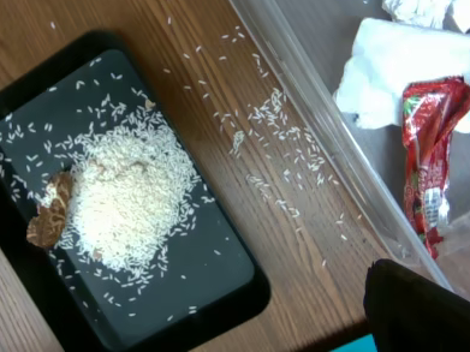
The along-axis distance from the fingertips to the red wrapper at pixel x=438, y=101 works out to 20.9 cm.
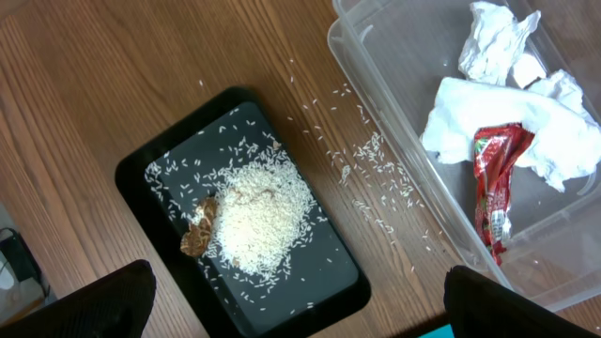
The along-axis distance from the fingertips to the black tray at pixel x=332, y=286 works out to 19.2 cm.
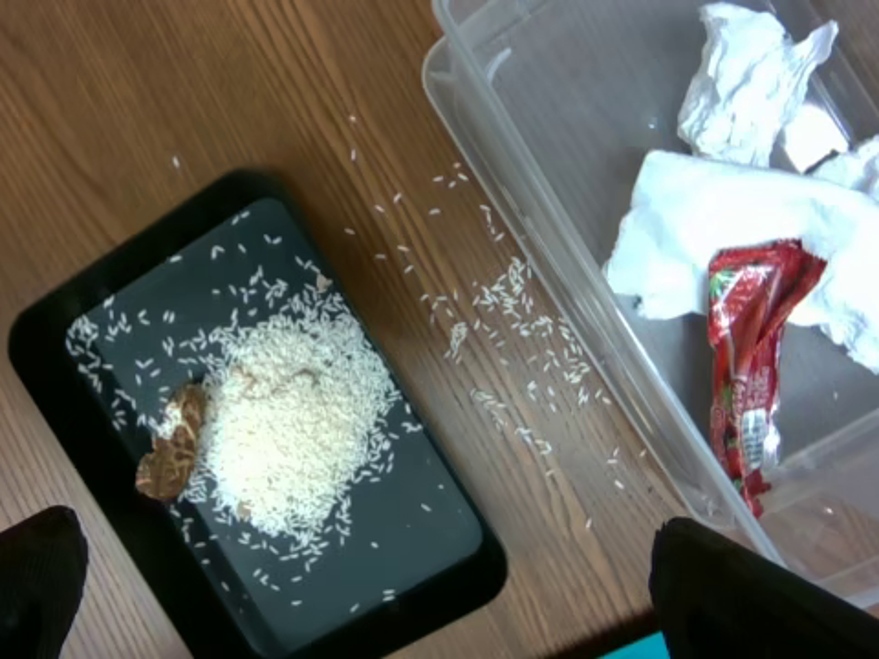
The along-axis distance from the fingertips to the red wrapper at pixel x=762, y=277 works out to 20.9 cm.
